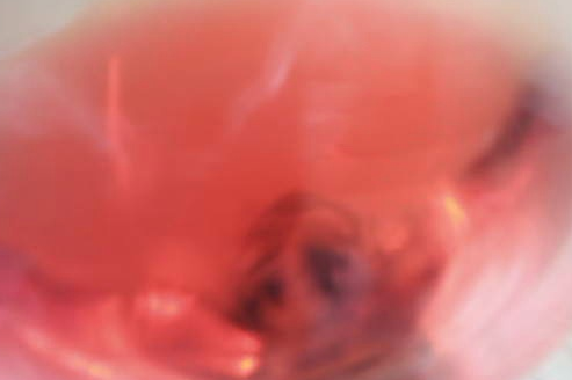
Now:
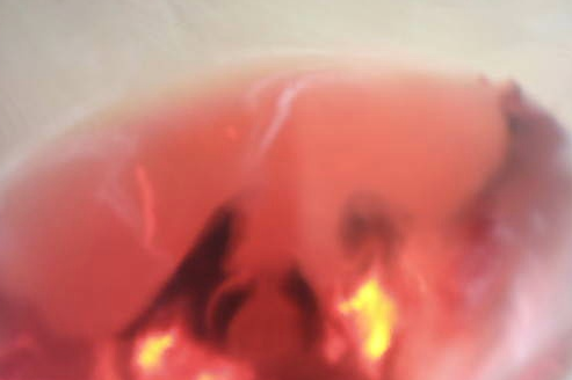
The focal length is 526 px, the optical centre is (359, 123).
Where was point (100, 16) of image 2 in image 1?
out of view
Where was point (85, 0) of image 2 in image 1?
out of view
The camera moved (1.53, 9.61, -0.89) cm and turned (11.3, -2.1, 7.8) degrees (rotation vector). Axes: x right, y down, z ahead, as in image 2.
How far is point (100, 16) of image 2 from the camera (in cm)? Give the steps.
Same point in image 1: out of view, so can't triangulate
Depth by eye: about 50.0 cm
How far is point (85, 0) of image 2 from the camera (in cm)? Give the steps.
Same point in image 1: out of view, so can't triangulate
Depth by eye: about 54.0 cm
